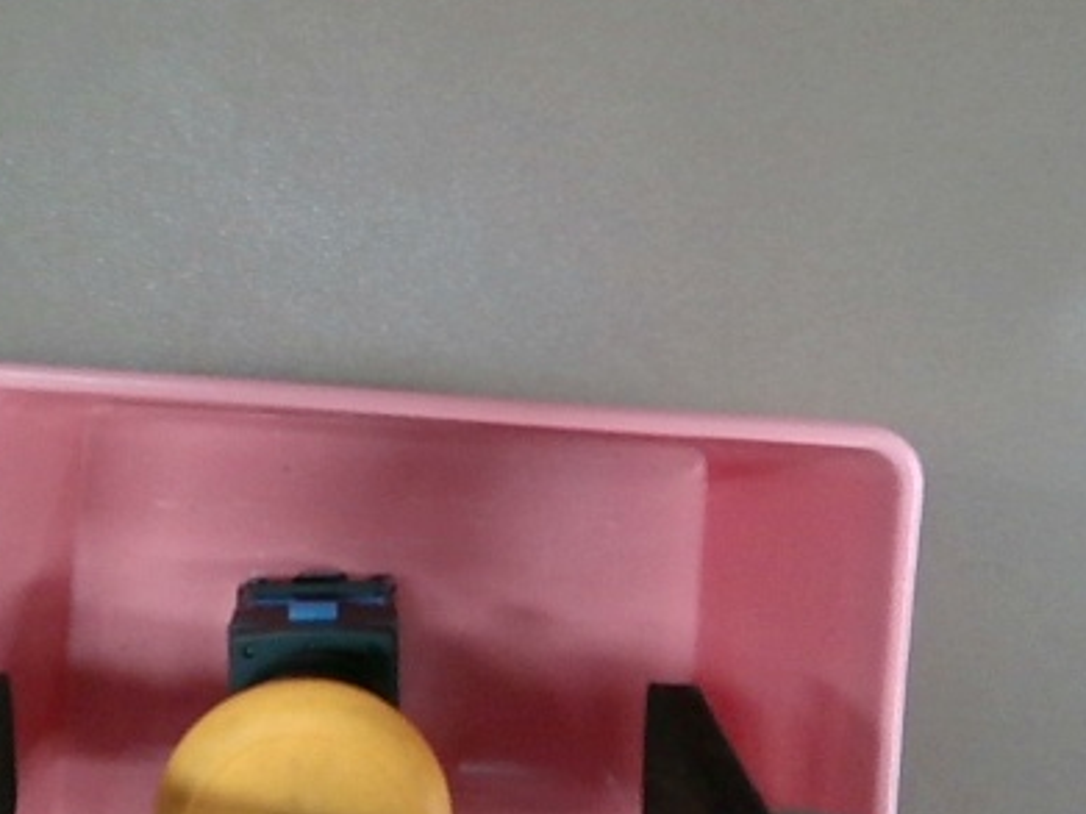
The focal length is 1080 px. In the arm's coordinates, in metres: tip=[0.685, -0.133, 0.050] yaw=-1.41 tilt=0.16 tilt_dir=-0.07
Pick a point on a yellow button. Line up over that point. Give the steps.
Yellow button: at (301, 801)
Spot straight below the gripper: (339, 709)
Gap right in the image: about -0.004 m
Gap up in the image: about -0.002 m
Image right, in the arm's axes = (cos(yaw), sin(yaw)) = (cos(-1.41), sin(-1.41)) = (0.160, -0.987)
Image up, in the arm's axes = (-sin(yaw), cos(yaw)) = (0.987, 0.160)
Move = gap right * image right + gap up * image up = -0.004 * (0.160, -0.987) + (-0.002) * (0.987, 0.160) = (-0.003, 0.004) m
New position = tip + move = (0.685, -0.133) + (-0.003, 0.004) = (0.682, -0.129) m
Length of the move = sqrt((-0.003)^2 + 0.004^2) = 0.005 m
Lined up already (within 0.02 m)? 0.005 < 0.02, so yes
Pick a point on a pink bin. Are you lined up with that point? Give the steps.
Pink bin: at (79, 515)
Spot straight below the gripper: (339, 709)
Gap right in the image: about -0.053 m
Gap up in the image: about 0.024 m
Image right, in the arm's axes = (cos(yaw), sin(yaw)) = (cos(-1.41), sin(-1.41)) = (0.160, -0.987)
Image up, in the arm's axes = (-sin(yaw), cos(yaw)) = (0.987, 0.160)
Move = gap right * image right + gap up * image up = -0.053 * (0.160, -0.987) + 0.024 * (0.987, 0.160) = (0.015, 0.056) m
New position = tip + move = (0.685, -0.133) + (0.015, 0.056) = (0.700, -0.077) m
Length of the move = sqrt(0.015^2 + 0.056^2) = 0.058 m
Lined up (within 0.02 m)? 0.058 >= 0.02, so no
